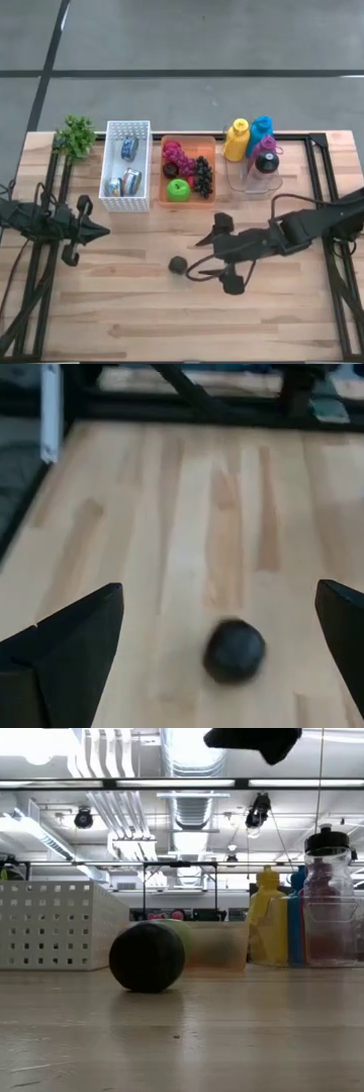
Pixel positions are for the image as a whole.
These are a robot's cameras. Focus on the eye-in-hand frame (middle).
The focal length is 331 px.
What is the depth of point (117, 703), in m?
0.286
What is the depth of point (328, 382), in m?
0.592
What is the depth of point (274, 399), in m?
0.561
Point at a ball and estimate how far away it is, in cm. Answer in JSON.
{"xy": [233, 650], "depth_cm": 27.2}
